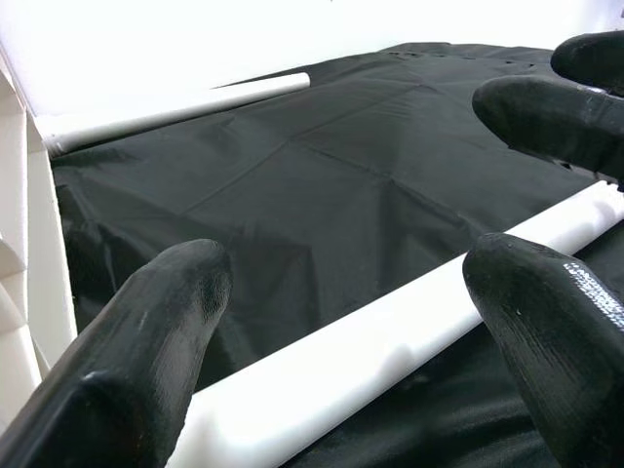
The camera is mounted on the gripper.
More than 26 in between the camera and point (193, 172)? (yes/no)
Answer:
no
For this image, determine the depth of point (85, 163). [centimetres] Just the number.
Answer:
40.1
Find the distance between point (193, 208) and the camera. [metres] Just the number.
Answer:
0.293
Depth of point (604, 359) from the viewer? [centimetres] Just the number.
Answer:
5.8
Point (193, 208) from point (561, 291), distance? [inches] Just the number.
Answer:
10.3
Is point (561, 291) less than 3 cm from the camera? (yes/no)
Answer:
no
